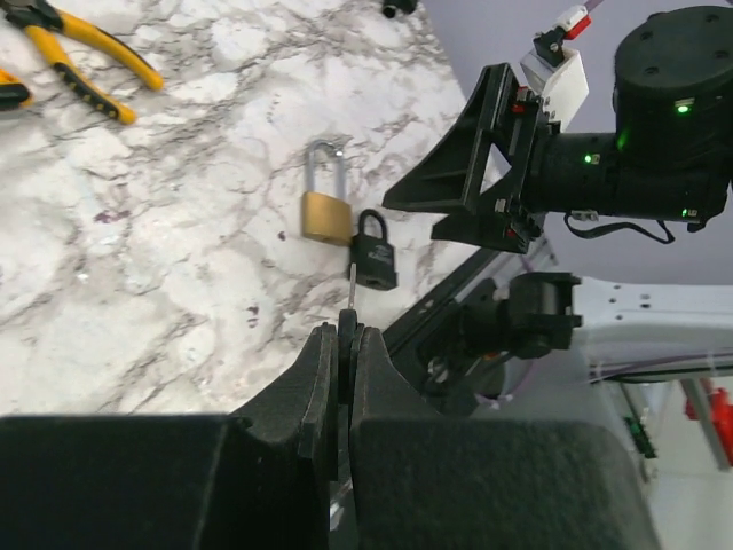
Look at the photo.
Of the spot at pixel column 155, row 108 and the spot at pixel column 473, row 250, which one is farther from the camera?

My answer is the spot at pixel column 473, row 250.

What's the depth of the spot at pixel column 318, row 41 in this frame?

It's about 0.522 meters away.

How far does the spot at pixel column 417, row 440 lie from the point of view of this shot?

It's roughly 0.033 meters from the lens.

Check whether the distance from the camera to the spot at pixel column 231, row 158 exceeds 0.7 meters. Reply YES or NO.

NO

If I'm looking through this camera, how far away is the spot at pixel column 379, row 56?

Looks like 0.594 meters.

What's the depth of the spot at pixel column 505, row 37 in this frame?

The spot at pixel column 505, row 37 sits about 0.670 meters away.

